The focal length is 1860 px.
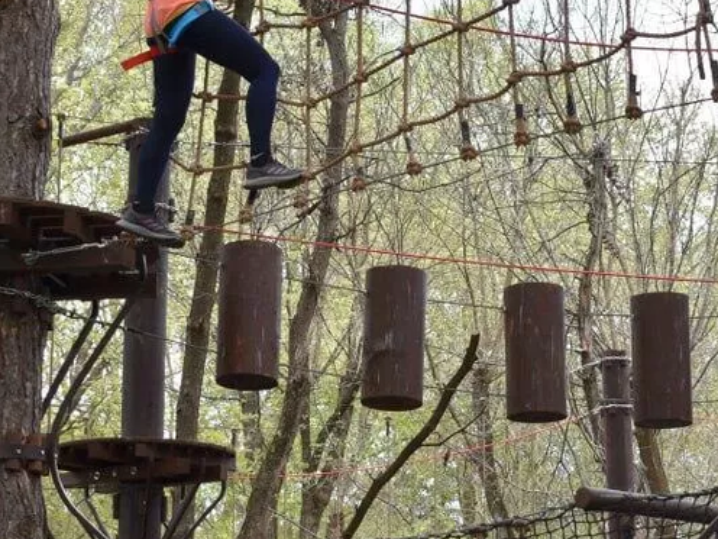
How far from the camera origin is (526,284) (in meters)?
8.53

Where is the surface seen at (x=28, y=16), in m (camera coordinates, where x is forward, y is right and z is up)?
(7.55, -1.33, 1.02)

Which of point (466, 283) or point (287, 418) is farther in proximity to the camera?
point (466, 283)

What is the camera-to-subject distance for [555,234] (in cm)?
1971

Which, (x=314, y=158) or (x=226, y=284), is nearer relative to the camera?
(x=226, y=284)

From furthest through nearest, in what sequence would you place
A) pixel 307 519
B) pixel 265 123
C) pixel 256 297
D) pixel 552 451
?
1. pixel 552 451
2. pixel 307 519
3. pixel 256 297
4. pixel 265 123

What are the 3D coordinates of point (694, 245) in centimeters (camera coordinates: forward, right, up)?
(1887, 342, 24)

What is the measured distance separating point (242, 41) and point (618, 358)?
3229 millimetres

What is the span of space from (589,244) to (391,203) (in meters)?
2.43

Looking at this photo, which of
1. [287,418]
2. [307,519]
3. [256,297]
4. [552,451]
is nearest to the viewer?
[256,297]

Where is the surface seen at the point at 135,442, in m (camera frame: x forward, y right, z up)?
(8.65, -1.03, -0.80)

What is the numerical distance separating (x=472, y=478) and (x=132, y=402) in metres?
12.8

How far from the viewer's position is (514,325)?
8549 mm

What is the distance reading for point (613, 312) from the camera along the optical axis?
59.6 feet

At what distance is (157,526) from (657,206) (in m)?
10.4

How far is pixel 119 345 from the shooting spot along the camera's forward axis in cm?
2378

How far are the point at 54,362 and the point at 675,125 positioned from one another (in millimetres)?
7926

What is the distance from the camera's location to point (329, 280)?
20.9 metres

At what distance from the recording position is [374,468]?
918 inches

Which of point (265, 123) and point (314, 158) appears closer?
point (265, 123)

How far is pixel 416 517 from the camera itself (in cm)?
2476

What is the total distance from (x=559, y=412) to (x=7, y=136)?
9.29 feet

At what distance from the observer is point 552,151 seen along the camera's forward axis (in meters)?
19.4
